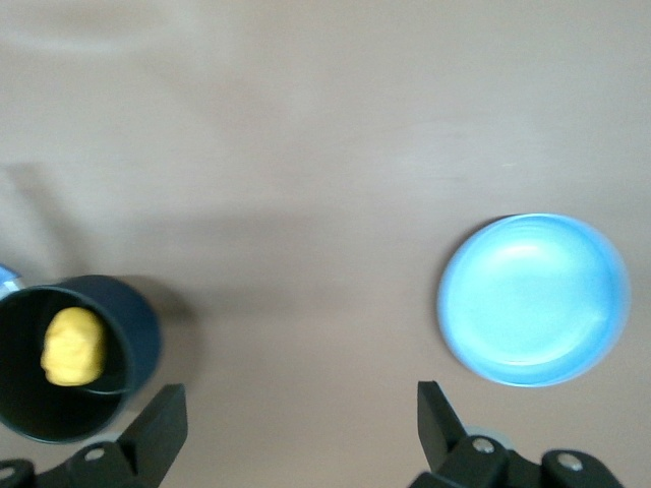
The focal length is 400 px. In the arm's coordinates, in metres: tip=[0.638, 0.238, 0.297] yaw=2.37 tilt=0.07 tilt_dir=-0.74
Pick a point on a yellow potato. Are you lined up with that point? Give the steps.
Yellow potato: pixel (75, 341)
Spot straight below the gripper: (333, 266)
Gap right in the image ≈ -0.272 m
Gap up in the image ≈ -0.068 m
Image right, in the arm's axes = (cos(yaw), sin(yaw)) = (cos(2.37), sin(2.37)) = (-0.717, 0.697)
Image up, in the arm's axes = (-sin(yaw), cos(yaw)) = (-0.697, -0.717)
Move = gap right × image right + gap up × image up = -0.272 × (-0.717, 0.697) + (-0.068) × (-0.697, -0.717) = (0.242, -0.141) m
New position = tip + move = (0.638, 0.238) + (0.242, -0.141) = (0.880, 0.097) m
Length of the move = √(0.242² + (-0.141)²) = 0.280 m
Lined up (within 0.02 m)? 0.280 ≥ 0.02, so no
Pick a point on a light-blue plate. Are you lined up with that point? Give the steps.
Light-blue plate: pixel (534, 294)
Spot straight below the gripper: (333, 266)
Gap right in the image ≈ 0.231 m
Gap up in the image ≈ -0.034 m
Image right, in the arm's axes = (cos(yaw), sin(yaw)) = (cos(2.37), sin(2.37)) = (-0.717, 0.697)
Image up, in the arm's axes = (-sin(yaw), cos(yaw)) = (-0.697, -0.717)
Move = gap right × image right + gap up × image up = 0.231 × (-0.717, 0.697) + (-0.034) × (-0.697, -0.717) = (-0.142, 0.185) m
New position = tip + move = (0.638, 0.238) + (-0.142, 0.185) = (0.496, 0.423) m
Length of the move = √((-0.142)² + 0.185²) = 0.233 m
Lined up (within 0.02 m)? 0.233 ≥ 0.02, so no
